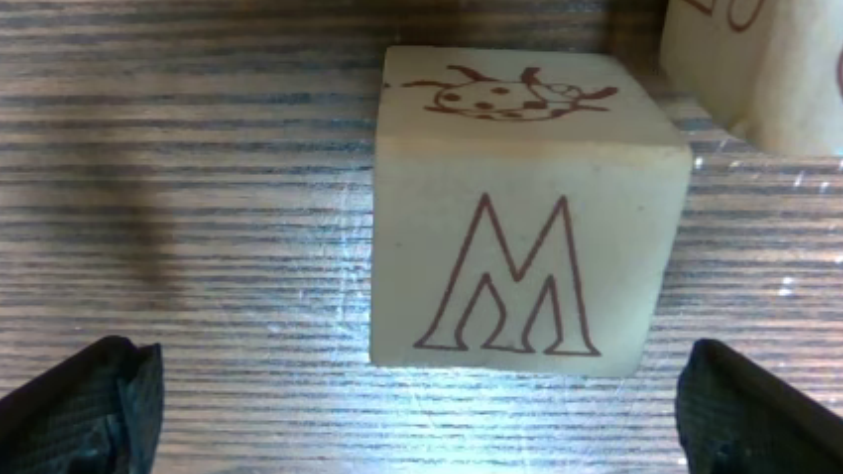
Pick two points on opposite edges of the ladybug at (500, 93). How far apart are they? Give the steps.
True size ≈ 2.0 cm
Edges: (437, 92), (609, 96)
Size in the image = √((609 - 437)² + (96 - 92)²) = 172 px
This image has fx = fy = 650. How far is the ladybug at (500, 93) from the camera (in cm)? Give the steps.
Depth = focal length · true size / size in the image = 650 · 2.0 / 172 = 7.6 cm
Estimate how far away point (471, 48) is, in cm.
8.8
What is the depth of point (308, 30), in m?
0.09
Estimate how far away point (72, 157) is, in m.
0.10
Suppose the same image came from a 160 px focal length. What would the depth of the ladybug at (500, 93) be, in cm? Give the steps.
Depth = focal length · true size / size in the image = 160 · 2.0 / 172 = 1.9 cm
